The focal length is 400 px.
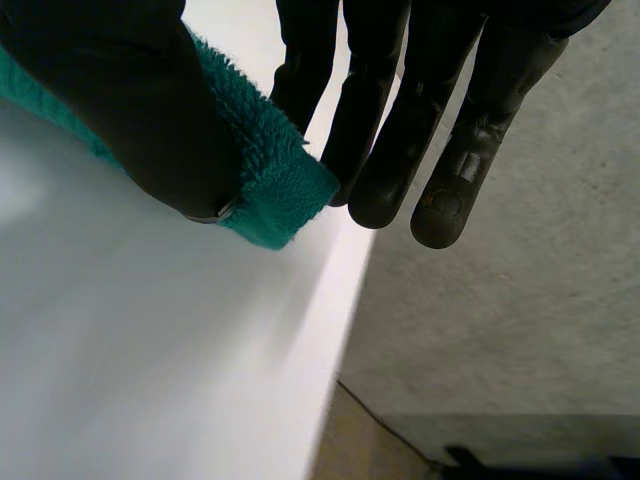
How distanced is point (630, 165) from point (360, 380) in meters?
0.852

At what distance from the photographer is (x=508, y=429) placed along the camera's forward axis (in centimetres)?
109.4

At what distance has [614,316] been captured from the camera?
30.26 inches

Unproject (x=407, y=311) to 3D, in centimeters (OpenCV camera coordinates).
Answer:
(21.3, 17.5, 92.1)

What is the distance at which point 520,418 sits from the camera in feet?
3.431

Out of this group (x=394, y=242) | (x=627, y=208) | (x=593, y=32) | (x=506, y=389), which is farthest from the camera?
(x=506, y=389)

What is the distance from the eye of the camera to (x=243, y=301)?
212 millimetres

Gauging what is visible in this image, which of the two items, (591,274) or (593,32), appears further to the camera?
(591,274)

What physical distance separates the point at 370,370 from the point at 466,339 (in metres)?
0.310

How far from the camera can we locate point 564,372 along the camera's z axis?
893 mm

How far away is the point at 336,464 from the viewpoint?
1.251 metres

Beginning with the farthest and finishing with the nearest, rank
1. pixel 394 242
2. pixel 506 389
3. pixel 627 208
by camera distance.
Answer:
pixel 506 389 > pixel 394 242 > pixel 627 208

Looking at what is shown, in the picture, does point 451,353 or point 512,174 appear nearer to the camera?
point 512,174

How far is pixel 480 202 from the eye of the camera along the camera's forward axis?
705 mm

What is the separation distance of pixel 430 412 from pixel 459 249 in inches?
24.56

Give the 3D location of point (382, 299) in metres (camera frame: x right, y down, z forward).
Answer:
(0.154, 0.146, 0.920)

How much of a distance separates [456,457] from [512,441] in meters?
0.225

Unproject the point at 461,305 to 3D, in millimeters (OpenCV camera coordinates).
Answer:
(317, 151, 861)

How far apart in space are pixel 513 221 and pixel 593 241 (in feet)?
0.459

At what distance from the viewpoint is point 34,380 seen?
0.133 m

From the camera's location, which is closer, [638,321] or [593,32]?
[593,32]

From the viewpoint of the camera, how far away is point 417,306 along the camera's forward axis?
0.900 metres

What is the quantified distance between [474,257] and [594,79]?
356mm
